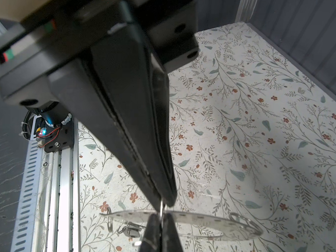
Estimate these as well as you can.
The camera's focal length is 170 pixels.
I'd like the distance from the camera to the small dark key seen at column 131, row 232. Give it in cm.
31.7 cm

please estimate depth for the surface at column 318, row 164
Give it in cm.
38.7 cm

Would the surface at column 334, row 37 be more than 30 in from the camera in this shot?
No

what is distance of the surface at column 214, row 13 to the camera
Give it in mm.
717 mm

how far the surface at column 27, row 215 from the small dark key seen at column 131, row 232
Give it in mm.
224 mm

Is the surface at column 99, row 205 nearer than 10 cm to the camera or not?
No

